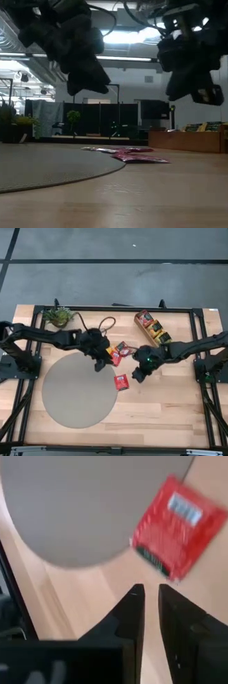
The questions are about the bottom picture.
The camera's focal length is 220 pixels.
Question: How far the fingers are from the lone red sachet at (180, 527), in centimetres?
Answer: The gap is 10.0 cm.

